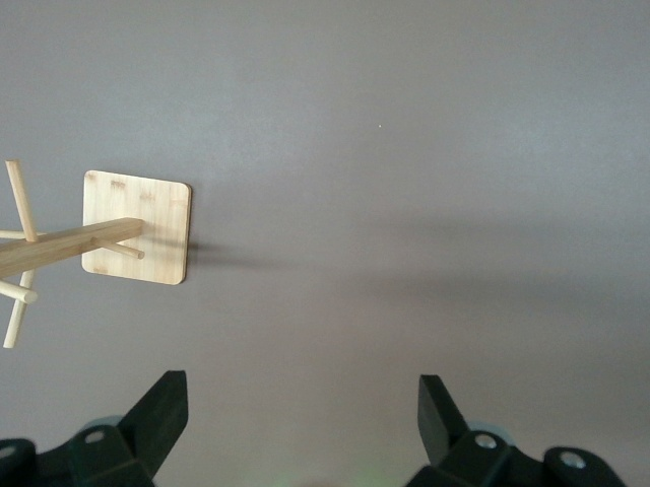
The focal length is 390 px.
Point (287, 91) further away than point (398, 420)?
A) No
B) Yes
A) No
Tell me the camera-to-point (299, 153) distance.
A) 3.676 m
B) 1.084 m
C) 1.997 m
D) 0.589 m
D) 0.589 m
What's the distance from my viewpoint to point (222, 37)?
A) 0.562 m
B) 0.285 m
A) 0.562 m
